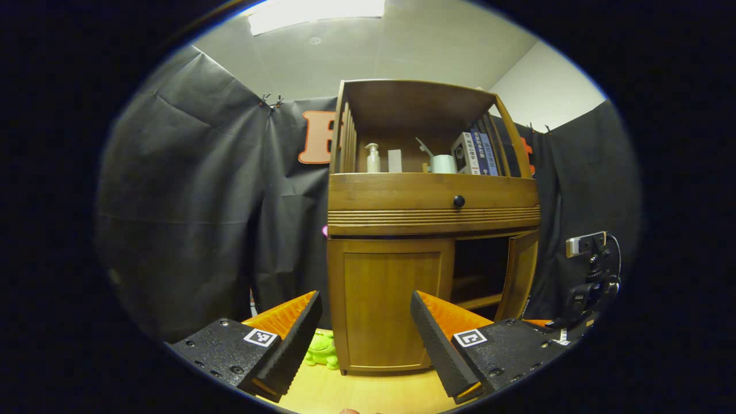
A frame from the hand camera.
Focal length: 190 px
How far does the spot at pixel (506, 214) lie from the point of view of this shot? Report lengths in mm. 347 millimetres
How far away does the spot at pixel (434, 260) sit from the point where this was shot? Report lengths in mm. 360 millimetres
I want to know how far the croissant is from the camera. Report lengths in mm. no croissant visible
